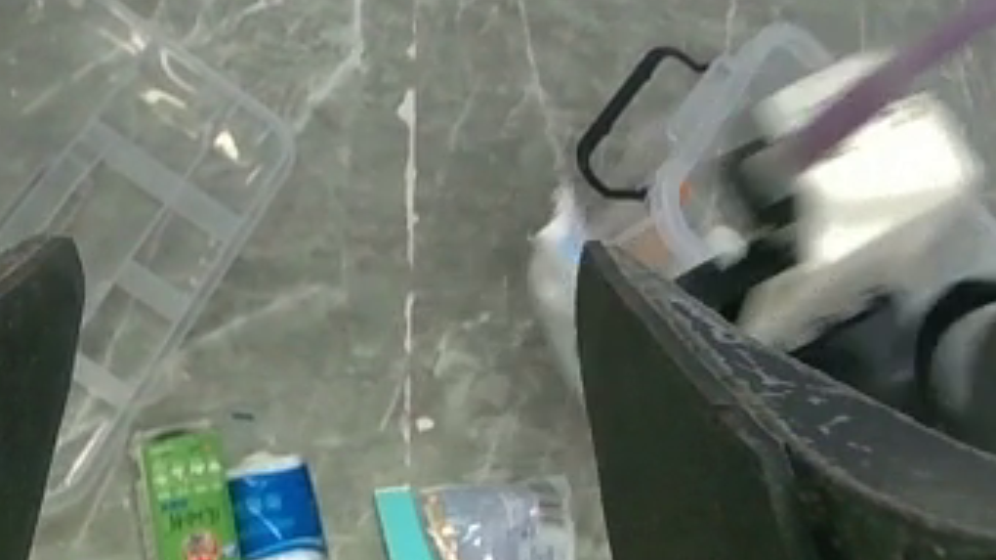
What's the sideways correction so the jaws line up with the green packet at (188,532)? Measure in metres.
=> 0.073 left
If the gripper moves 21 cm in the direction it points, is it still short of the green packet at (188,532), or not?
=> no
